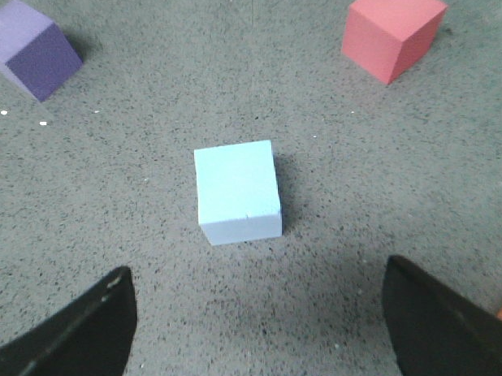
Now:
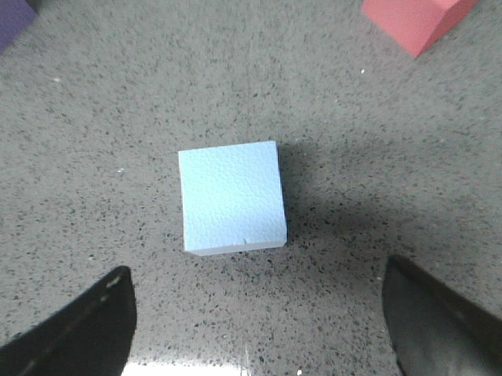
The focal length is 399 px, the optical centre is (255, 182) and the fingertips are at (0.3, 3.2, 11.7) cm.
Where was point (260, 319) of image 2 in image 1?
[263, 297]
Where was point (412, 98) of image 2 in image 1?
[385, 116]
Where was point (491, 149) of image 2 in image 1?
[454, 154]
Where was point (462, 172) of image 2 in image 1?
[431, 172]
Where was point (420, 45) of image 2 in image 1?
[388, 74]
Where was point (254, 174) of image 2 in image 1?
[254, 165]
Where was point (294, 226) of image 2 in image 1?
[291, 220]
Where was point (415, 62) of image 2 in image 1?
[387, 88]
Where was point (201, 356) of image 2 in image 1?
[212, 330]
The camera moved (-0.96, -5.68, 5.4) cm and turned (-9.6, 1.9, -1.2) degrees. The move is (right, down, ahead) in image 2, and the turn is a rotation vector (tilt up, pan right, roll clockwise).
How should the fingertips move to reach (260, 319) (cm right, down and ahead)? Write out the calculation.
Match in image 1: (263, 297)
Lens distortion: small
With the camera's turn undone = (263, 297) rotated by (9.6, -1.9, 1.2) degrees = (248, 227)
Parallax in y = 227 − 319 = -92 px
Pixels from centre = 227 − 182 = 45 px
Depth = (focal length × move down − pixels from centre × move ahead) / parallax = (399 × (-5.68) − 45 × 5.4) / (-92) = (-2266.32 − 243) / (-92) = -2509.32 / (-92) = 27.3 cm
Right of the camera = (x − centre x) × depth / focal length = (260 − 255) × 27.3 / 399 = 0.3 cm
Down from the camera = (y − centre y) × depth / focal length = (319 − 182) × 27.3 / 399 = 9.4 cm
Offset = (right, down, depth) − fingertips = (0.3, 9.4, 27.3) − (0.3, 3.2, 11.7) = (0.0, 6.2, 15.6) cm
Between the fingers? no
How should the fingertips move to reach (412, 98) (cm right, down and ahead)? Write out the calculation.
Match in image 1: (385, 116)
Lens distortion: small
With the camera's turn undone = (385, 116) rotated by (9.6, -1.9, 1.2) degrees = (378, 49)
Parallax in y = 49 − 98 = -49 px
Pixels from centre = 49 − 182 = -133 px
Depth = (focal length × move down − pixels from centre × move ahead) / parallax = (399 × (-5.68) − (-133) × 5.4) / (-49) = (-2266.32 − (-718.2)) / (-49) = -1548.12 / (-49) = 31.6 cm
Right of the camera = (x − centre x) × depth / focal length = (412 − 255) × 31.6 / 399 = 12.4 cm
Down from the camera = (y − centre y) × depth / focal length = (98 − 182) × 31.6 / 399 = -6.7 cm
Offset = (right, down, depth) − fingertips = (12.4, -6.7, 31.6) − (0.3, 3.2, 11.7) = (12.1, -9.9, 19.9) cm
Between the fingers? no
